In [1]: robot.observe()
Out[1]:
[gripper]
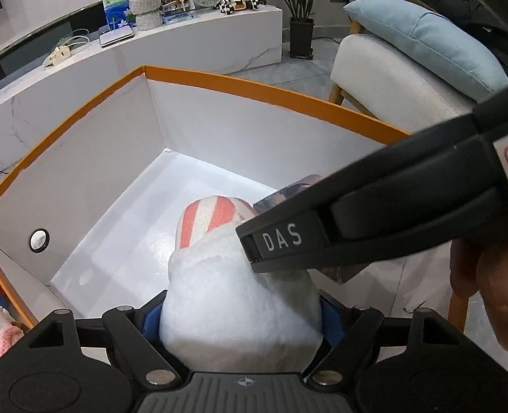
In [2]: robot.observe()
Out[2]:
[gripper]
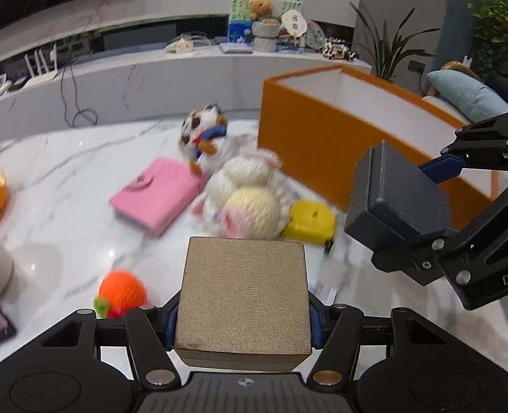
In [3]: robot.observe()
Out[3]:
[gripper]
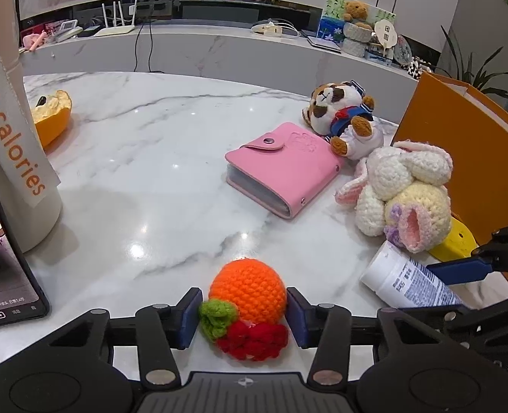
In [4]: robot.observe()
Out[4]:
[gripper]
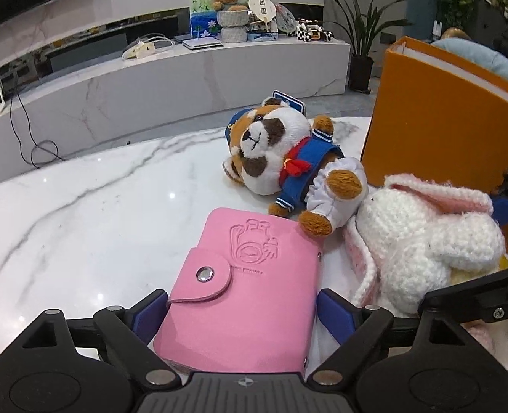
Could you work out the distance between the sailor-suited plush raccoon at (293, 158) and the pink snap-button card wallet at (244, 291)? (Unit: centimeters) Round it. approximately 9 cm
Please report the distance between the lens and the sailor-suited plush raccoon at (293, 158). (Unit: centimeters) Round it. approximately 18 cm
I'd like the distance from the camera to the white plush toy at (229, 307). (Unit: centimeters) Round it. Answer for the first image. approximately 9 cm
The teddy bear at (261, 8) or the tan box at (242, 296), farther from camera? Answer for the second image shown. the teddy bear
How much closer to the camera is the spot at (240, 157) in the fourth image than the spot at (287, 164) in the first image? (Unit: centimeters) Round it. 5 cm
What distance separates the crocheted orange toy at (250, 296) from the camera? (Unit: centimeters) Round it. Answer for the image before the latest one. approximately 13 cm
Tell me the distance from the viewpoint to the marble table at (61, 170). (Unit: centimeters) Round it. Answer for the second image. approximately 37 cm
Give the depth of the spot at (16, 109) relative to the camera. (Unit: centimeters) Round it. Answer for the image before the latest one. approximately 10 cm
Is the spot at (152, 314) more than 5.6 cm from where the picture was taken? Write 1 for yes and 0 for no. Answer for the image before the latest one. 1
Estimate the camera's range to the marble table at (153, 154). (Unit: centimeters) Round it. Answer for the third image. approximately 26 cm
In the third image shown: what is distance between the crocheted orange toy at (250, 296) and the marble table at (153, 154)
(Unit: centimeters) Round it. approximately 19 cm
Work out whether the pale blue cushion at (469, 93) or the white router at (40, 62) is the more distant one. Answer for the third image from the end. the white router
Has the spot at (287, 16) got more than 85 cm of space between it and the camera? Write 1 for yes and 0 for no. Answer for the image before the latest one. 1
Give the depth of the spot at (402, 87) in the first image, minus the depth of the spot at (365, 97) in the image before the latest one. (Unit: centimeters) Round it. 24 cm
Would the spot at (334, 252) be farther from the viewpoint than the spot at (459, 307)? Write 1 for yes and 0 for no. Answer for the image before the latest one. 1
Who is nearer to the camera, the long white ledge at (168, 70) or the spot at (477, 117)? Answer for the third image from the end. the spot at (477, 117)
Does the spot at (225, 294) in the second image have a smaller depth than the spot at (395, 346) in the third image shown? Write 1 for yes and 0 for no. 0
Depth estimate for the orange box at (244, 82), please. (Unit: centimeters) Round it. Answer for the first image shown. approximately 21 cm
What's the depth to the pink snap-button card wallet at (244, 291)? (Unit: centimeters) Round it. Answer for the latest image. approximately 14 cm
